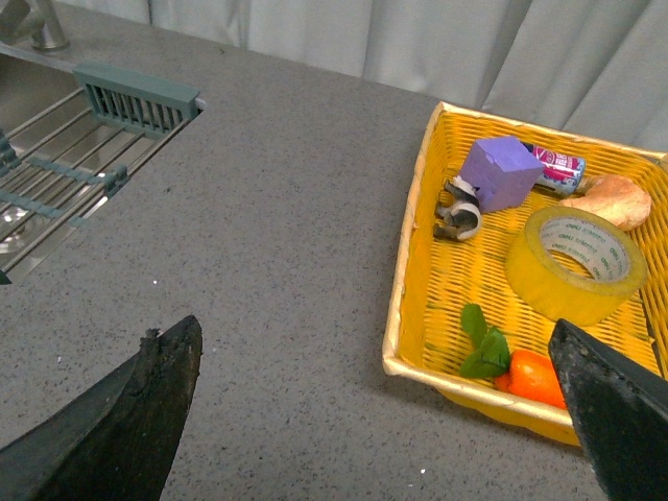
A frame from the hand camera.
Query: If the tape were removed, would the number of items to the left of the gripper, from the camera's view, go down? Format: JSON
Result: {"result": "no"}
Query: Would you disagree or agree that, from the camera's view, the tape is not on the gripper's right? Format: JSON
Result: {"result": "disagree"}
